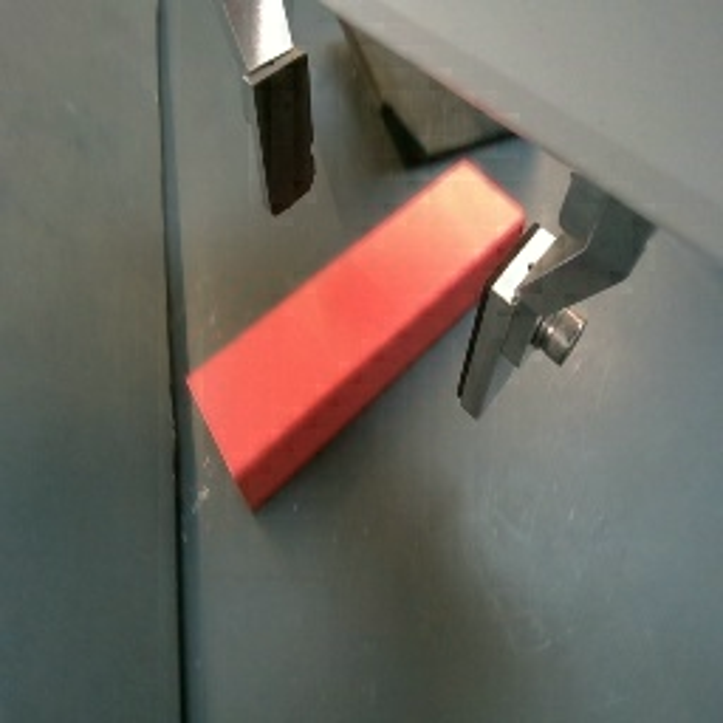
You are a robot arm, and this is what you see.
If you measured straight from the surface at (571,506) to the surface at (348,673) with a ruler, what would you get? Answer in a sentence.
I get 94 millimetres.
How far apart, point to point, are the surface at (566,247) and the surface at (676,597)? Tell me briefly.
Estimated: 115 millimetres.
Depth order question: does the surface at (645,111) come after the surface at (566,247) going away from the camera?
No
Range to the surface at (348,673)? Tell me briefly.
146 millimetres or so.
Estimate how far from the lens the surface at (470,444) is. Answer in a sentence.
It's 178 millimetres away.
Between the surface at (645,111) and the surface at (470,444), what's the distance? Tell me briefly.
Estimated: 132 millimetres.
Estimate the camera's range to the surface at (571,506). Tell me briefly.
Somewhere near 165 millimetres.
